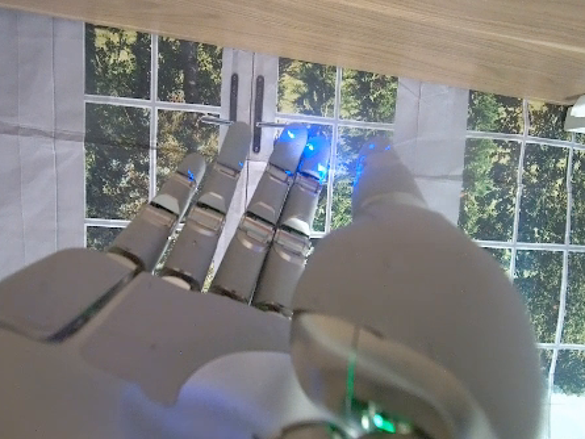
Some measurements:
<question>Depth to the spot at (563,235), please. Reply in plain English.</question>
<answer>The distance between the lens and the spot at (563,235) is 70.3 cm.</answer>
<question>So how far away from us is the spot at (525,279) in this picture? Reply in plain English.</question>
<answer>The camera sees the spot at (525,279) at a depth of 68.6 cm.</answer>
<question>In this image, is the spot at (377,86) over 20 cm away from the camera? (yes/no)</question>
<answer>yes</answer>
